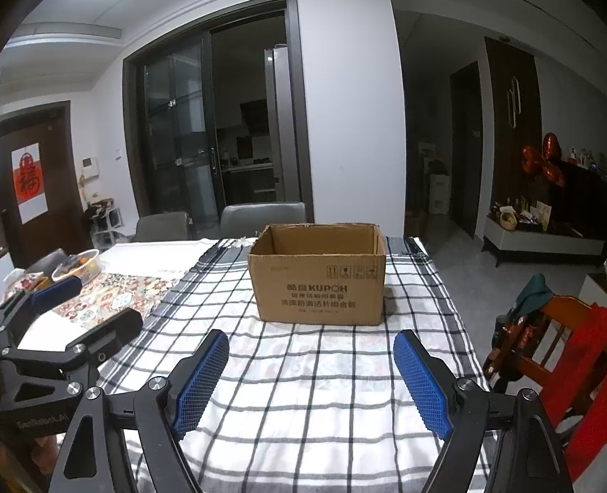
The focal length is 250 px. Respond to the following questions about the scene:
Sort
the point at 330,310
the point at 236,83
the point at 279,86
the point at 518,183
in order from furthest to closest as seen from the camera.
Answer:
the point at 236,83
the point at 518,183
the point at 279,86
the point at 330,310

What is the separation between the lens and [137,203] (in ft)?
6.139

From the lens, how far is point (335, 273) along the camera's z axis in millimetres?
403

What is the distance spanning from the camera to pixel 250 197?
373.3 centimetres

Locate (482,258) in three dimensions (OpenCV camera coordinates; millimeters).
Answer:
(1793, 89, 2050)

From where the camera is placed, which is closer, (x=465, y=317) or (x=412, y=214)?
(x=465, y=317)

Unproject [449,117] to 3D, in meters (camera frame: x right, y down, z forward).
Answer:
(2.057, -1.901, 2.819)

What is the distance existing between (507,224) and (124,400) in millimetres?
2486

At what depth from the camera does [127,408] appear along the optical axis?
5.9 cm

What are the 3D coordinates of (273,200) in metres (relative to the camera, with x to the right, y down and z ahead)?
(-0.451, -0.682, 3.679)

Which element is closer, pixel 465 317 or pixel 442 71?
pixel 465 317

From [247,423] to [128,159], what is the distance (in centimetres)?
226.6

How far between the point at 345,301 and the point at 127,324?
364 millimetres

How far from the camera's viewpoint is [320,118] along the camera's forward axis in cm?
138.6

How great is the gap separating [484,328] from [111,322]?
1.779 meters

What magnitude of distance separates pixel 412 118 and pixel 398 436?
390.5 centimetres

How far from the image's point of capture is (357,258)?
38.6 cm

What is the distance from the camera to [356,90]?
1269mm

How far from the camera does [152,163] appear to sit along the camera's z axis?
1817 mm

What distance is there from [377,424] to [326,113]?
151.7 centimetres

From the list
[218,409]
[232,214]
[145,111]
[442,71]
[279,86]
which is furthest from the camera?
[442,71]

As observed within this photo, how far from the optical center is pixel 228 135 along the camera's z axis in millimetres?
3661

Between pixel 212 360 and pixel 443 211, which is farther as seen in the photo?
pixel 443 211
